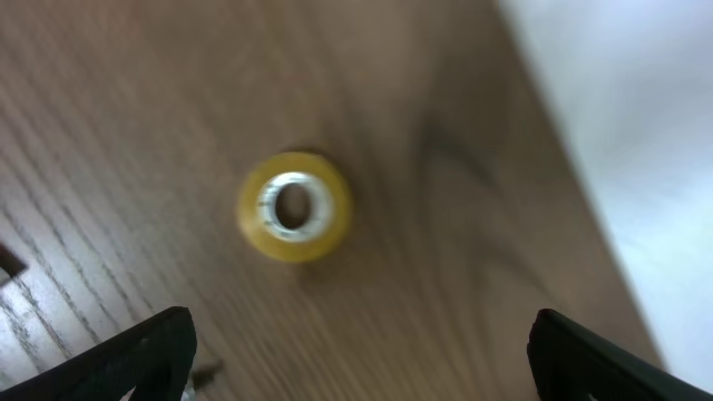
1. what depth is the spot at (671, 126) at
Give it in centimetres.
24.6 centimetres
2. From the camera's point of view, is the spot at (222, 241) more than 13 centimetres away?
Yes
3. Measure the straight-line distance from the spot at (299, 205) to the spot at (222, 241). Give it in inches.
1.8 inches
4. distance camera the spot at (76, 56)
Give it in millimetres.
169 millimetres
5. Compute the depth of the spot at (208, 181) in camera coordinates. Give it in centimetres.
18.9 centimetres
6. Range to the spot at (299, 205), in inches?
8.1 inches
